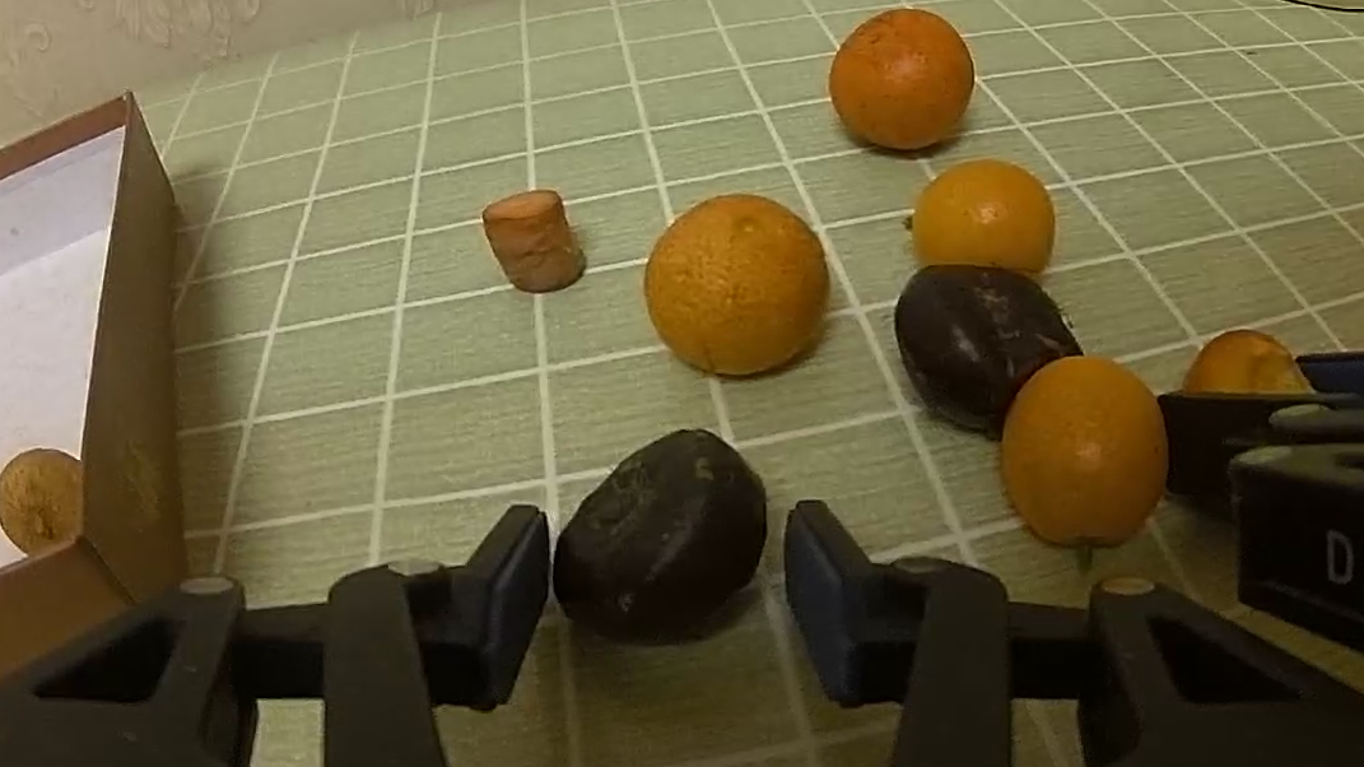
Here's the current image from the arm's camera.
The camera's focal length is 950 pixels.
the dark brown wrinkled fruit seen at (655,552) width across - 0.036 metres.
farther target (the dark brown wrinkled fruit seen at (655,552), the small tan round fruit seen at (40,494)) - The small tan round fruit.
